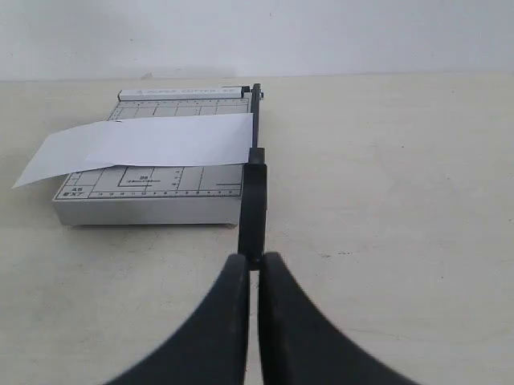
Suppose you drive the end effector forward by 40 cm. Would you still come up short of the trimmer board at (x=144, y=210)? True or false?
False

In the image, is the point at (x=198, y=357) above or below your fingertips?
The point at (x=198, y=357) appears below the fingertips in the image.

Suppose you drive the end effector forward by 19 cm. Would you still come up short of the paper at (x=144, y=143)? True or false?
True

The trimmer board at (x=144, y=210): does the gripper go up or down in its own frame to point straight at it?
The gripper should go down.

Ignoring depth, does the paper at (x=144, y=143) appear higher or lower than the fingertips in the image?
The paper at (x=144, y=143) is higher in the image.

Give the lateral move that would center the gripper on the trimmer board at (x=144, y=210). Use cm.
Estimate: 10.1 cm to the left.

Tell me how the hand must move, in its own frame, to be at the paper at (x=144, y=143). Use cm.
The gripper should go 11.9 cm to the left, 4.7 cm down and 32.3 cm forward.

